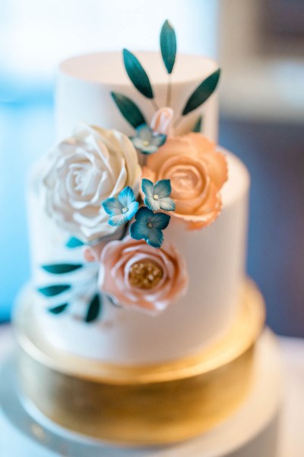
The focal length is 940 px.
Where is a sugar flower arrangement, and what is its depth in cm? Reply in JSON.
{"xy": [134, 194], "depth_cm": 78.7}
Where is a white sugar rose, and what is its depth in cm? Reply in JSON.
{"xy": [89, 180], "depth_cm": 80.2}
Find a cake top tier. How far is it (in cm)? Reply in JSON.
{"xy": [137, 90], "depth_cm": 82.0}
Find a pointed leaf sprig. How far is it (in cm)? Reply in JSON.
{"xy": [168, 46], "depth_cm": 79.0}
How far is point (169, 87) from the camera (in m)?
0.84
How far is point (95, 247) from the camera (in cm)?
82.4
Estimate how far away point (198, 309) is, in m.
0.90
